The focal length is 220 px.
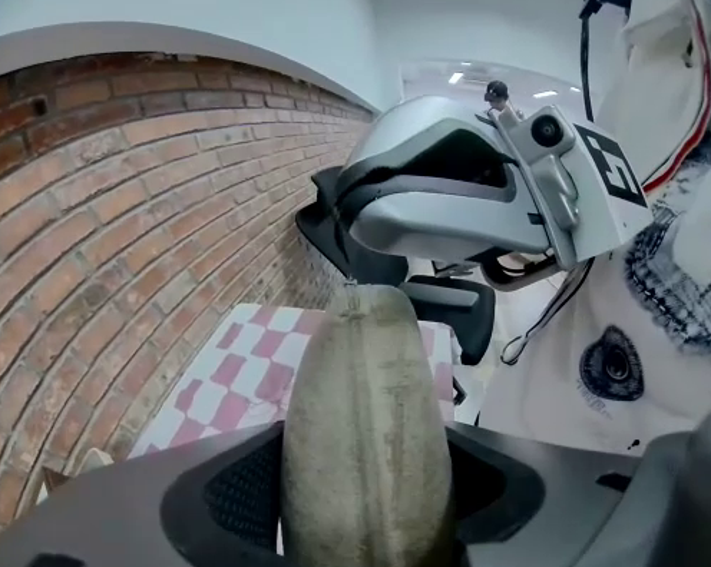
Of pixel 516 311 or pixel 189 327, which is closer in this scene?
pixel 189 327

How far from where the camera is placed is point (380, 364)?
81 millimetres

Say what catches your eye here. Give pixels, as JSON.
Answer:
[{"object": "glasses case", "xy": [364, 405]}]

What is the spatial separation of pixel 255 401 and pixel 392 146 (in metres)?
0.45

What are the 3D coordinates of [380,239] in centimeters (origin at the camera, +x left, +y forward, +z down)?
(-0.8, 7.3, -1.5)

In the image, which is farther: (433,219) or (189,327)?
(189,327)

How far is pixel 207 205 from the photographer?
498mm

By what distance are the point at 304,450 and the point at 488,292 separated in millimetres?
1086

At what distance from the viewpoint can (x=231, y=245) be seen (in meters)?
0.59

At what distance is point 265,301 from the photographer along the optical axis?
759mm

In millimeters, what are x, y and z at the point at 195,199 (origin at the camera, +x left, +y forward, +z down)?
(393, 461, -222)

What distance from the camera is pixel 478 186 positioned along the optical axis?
0.08 m

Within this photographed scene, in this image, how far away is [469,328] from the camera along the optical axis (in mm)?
774

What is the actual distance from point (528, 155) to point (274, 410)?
468mm

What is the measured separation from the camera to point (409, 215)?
6.6cm

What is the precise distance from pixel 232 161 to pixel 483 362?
160.9cm

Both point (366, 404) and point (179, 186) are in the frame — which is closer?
point (366, 404)

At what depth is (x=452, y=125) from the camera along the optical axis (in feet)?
0.27
